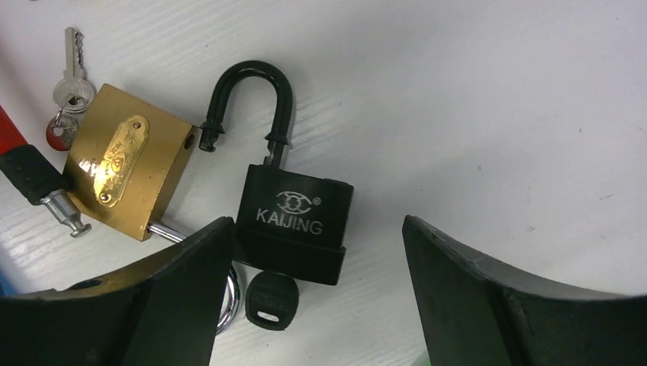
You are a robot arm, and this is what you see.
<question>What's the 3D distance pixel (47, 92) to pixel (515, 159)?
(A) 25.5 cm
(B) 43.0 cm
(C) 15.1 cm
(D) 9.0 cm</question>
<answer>A</answer>
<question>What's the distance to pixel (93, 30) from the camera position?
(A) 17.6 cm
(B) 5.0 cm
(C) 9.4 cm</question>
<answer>A</answer>
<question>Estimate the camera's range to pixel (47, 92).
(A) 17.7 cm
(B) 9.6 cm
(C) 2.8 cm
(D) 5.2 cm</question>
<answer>A</answer>
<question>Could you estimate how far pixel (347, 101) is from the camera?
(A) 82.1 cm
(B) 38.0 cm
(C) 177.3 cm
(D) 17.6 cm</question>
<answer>D</answer>
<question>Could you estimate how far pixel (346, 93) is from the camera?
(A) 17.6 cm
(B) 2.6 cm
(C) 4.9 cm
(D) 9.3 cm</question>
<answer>A</answer>
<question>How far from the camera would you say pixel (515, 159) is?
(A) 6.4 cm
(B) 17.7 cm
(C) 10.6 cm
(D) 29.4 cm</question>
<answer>B</answer>
